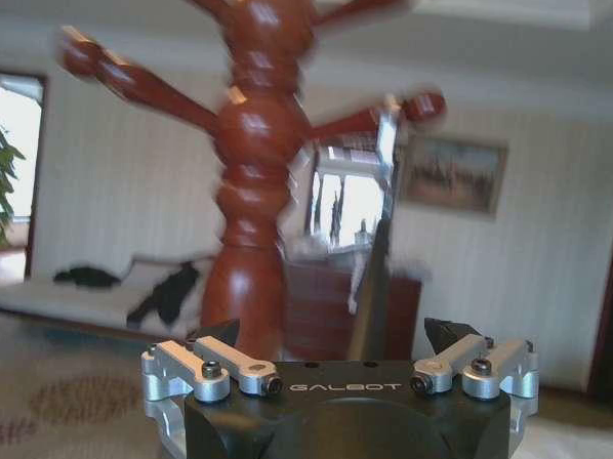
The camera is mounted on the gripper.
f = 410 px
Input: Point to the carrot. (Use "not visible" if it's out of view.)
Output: not visible
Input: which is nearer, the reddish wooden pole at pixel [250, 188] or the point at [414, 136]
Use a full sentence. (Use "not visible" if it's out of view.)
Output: Looking at the reddish wooden pole at pixel [250, 188] and the point at [414, 136], the camera sits closer to the reddish wooden pole at pixel [250, 188].
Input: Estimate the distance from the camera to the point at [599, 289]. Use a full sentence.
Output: From the lens, the point at [599, 289] is about 325 cm away.
